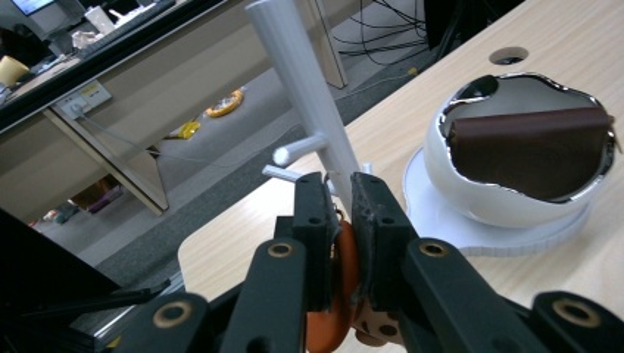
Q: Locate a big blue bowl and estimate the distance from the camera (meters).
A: not in frame
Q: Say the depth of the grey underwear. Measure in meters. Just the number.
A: not visible
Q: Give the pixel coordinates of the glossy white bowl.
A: (507, 196)
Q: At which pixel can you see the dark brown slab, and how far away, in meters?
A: (532, 152), 0.237 m
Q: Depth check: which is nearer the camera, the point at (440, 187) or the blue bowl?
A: not in this picture
